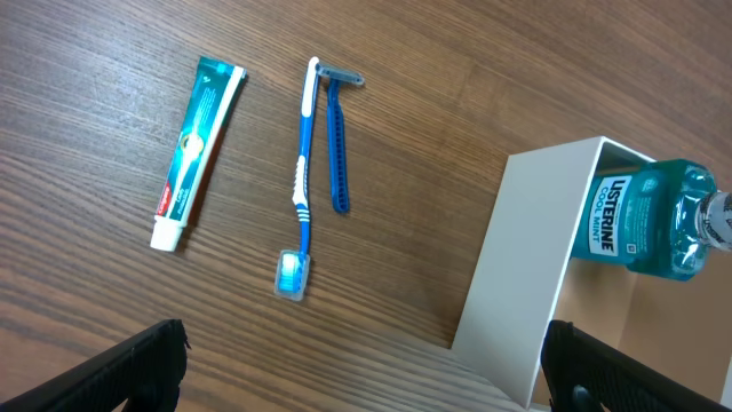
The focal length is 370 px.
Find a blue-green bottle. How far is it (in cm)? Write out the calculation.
Position in the image: (657, 213)
Edge pixels: (646, 273), (673, 160)
Span in the image = sqrt((673 - 646)**2 + (273 - 160)**2) = 116 px
Actual span ~ 7.3 cm
Distance from the camera = focal length * actual span / span in the image = 370 * 7.3 / 116 = 23.3 cm
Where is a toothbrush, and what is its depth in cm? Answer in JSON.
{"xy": [293, 267], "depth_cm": 28.2}
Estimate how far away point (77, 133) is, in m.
0.26
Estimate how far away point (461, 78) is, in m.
0.33
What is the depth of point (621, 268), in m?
0.37
